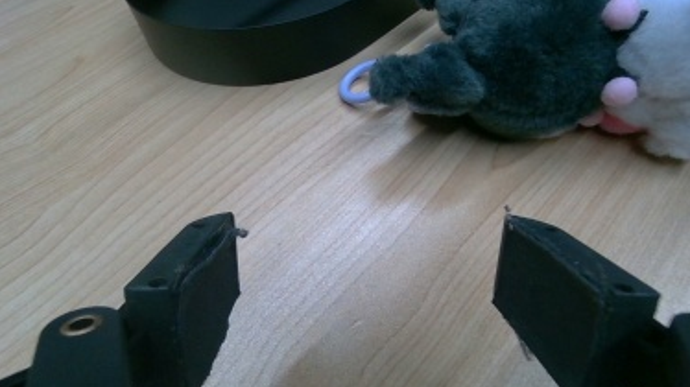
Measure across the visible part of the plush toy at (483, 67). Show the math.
Real size ≈ 8.5 cm
Edges: (369, 67), (618, 67)
Apparent size = 618 - 369 = 249 px
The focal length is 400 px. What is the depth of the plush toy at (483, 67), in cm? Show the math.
Depth = focal length · real size / apparent size = 400 · 8.5 / 249 = 13.7 cm
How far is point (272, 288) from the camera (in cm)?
14.0
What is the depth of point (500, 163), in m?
0.161
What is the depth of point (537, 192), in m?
0.152
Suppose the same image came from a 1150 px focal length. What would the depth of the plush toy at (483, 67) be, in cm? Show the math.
Depth = focal length · real size / apparent size = 1150 · 8.5 / 249 = 39.3 cm
